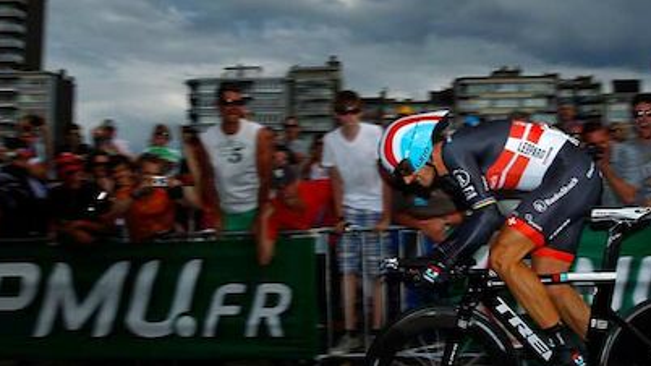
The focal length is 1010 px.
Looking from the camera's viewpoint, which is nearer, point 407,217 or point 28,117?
point 407,217

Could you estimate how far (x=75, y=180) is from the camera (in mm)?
8087

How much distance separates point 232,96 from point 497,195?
3348mm

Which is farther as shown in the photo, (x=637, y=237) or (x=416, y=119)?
(x=637, y=237)

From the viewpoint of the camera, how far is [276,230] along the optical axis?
734 cm

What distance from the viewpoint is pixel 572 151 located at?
16.5ft

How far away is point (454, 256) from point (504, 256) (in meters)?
0.31

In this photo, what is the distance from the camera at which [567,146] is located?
502cm

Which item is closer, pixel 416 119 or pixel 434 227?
pixel 416 119

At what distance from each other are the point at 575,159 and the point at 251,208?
353cm

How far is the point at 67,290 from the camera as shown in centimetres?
761

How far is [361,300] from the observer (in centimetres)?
727

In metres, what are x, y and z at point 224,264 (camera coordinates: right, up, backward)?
(-0.74, -0.60, -7.39)

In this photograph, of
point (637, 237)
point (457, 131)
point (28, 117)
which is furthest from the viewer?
point (28, 117)

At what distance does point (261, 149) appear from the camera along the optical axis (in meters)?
7.89

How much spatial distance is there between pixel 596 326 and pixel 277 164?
537 cm

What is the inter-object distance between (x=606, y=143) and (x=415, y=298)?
2.15 meters

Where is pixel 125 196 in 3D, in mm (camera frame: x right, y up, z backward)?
(-1519, -106, -7686)

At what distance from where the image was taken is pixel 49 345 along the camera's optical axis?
24.8ft

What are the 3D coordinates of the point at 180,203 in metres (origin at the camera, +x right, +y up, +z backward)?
(-1.25, -0.17, -8.68)

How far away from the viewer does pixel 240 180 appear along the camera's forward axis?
801 centimetres

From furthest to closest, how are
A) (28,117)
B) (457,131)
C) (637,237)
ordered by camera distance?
(28,117), (637,237), (457,131)

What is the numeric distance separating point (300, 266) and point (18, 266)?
221cm
